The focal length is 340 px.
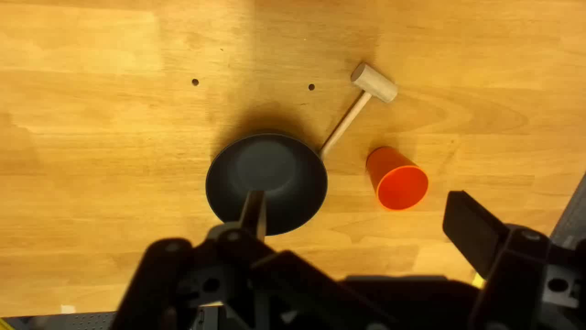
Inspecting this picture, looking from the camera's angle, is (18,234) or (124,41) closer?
(124,41)

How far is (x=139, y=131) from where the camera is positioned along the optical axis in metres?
0.48

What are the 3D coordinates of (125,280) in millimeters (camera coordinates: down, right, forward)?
(210, -313, 620)

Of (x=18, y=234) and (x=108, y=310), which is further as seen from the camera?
(x=108, y=310)

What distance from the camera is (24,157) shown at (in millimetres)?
486

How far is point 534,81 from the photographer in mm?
511

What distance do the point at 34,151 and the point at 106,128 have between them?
0.11 meters

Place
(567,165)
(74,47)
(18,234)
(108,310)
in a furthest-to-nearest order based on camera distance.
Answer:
(108,310) > (567,165) > (18,234) > (74,47)

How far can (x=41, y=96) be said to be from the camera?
44.7 centimetres

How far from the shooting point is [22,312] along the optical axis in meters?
0.64

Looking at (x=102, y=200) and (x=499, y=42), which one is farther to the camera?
(x=102, y=200)

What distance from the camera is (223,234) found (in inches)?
4.47

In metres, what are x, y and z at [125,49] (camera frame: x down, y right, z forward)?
(-0.150, -0.216, 0.430)

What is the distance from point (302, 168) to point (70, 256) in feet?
1.42

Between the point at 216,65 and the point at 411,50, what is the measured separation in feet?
0.89

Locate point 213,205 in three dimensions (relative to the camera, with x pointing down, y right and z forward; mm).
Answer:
(56, -118, 484)

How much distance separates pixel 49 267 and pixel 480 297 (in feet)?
2.33

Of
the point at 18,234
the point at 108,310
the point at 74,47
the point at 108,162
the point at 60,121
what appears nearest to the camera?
the point at 74,47

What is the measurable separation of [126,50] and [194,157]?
170 mm

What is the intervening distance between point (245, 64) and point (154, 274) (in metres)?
0.40

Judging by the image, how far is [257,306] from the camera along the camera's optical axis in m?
0.10

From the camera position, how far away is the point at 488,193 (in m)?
0.61

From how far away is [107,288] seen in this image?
0.62m
